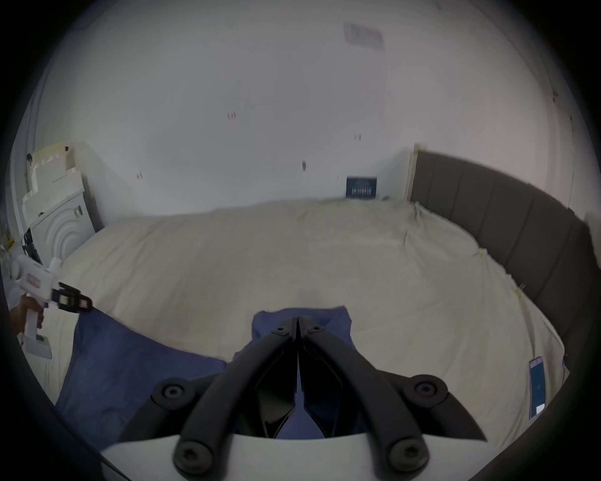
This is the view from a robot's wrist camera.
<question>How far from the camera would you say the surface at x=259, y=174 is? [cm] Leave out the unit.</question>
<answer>81.8</answer>
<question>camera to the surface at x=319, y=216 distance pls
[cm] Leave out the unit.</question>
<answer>67.7</answer>
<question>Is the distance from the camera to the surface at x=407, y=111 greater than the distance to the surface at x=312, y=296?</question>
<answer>yes</answer>
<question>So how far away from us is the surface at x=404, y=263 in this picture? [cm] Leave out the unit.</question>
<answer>40.2</answer>
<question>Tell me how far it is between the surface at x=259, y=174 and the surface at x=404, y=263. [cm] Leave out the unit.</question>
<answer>73.3</answer>
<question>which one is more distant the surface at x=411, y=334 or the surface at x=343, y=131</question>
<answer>surface at x=343, y=131</answer>
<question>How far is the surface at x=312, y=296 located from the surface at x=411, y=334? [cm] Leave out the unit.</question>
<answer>20.2</answer>
